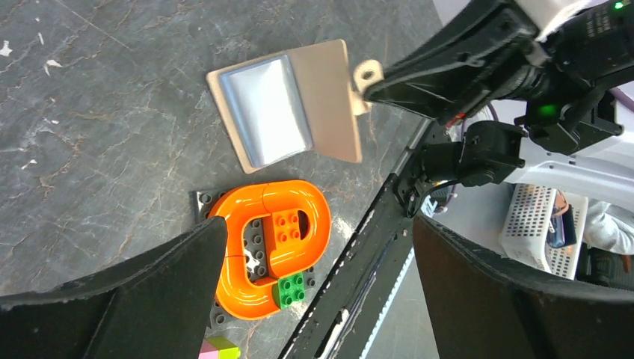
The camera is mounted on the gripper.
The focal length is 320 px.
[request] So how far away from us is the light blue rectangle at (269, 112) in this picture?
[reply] about 32.5 centimetres
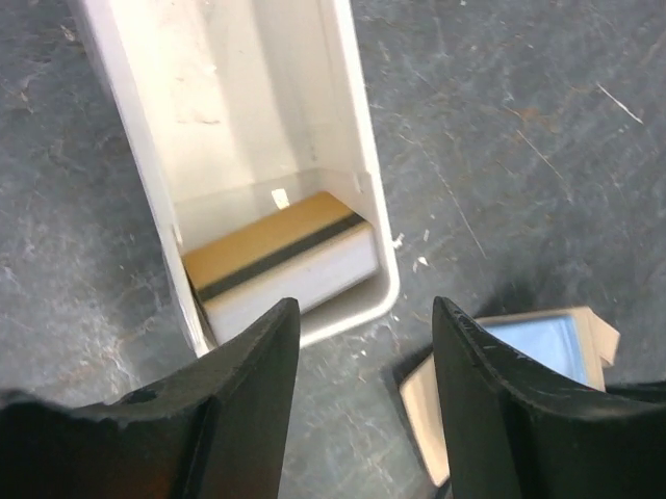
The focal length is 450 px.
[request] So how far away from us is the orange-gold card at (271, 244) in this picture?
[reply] about 22.3 centimetres
